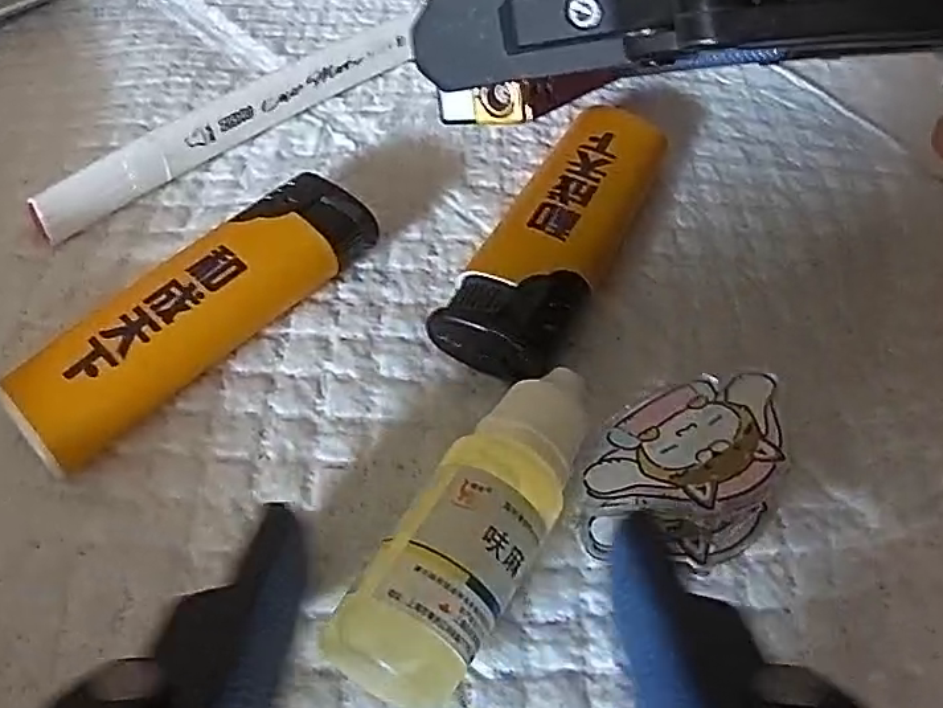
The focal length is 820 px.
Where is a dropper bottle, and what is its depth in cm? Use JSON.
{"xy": [450, 547], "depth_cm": 10.7}
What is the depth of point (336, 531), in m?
0.128
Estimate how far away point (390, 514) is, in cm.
13.1
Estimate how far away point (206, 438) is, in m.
0.137
